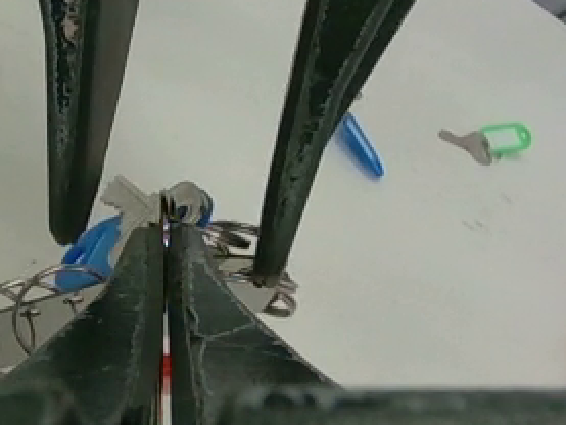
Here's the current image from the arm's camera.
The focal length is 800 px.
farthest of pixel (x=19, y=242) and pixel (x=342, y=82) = pixel (x=19, y=242)
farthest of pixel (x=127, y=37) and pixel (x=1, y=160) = pixel (x=1, y=160)
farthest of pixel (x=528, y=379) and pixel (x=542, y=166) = pixel (x=542, y=166)
